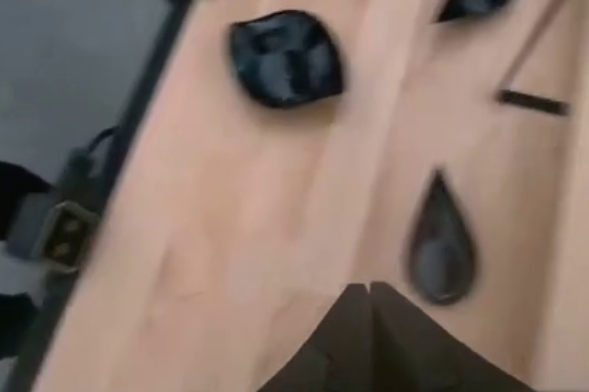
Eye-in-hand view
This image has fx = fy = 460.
**Question:** From this photo, how wide is the teardrop plate (centimeters)? Just the number.
**Answer:** 4.2

**Question:** What's the camera depth reading for the teardrop plate (centimeters)? Just the number.
**Answer:** 32.7

**Question:** Sanity check: how long is the teardrop plate really (centimeters)? Just the number.
**Answer:** 9.7

